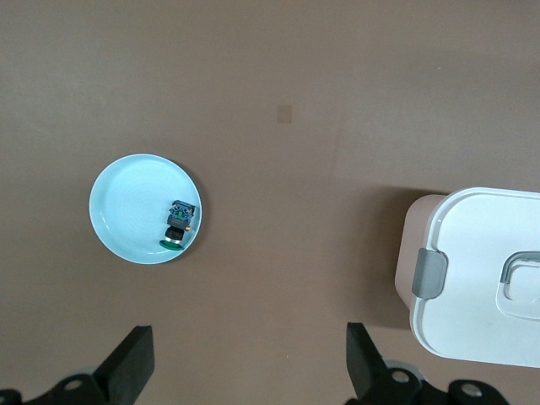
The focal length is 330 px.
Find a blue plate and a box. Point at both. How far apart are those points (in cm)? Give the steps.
Blue plate: at (118, 210), depth: about 55.1 cm
Box: at (472, 279), depth: about 41.9 cm
Difference across the image: about 52.6 cm
Depth difference = 55.1 - 41.9 = 13.2 cm
Total distance = sqrt(difference across the image^2 + depth difference^2) = sqrt(52.6^2 + 13.2^2) = 54.2 cm
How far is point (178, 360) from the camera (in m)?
0.60
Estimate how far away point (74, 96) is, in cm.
52.7
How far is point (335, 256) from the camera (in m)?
0.57
